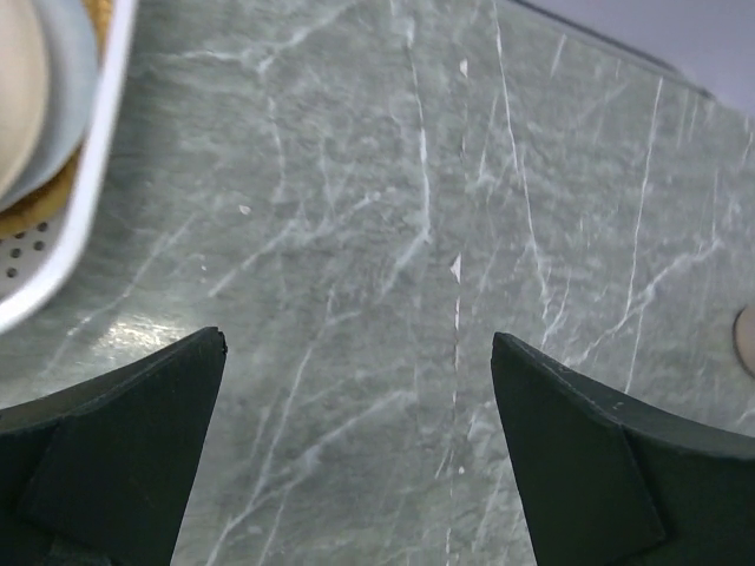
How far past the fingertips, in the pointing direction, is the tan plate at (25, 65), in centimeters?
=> 11.8 cm
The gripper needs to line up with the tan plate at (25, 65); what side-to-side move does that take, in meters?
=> 0.148 m left
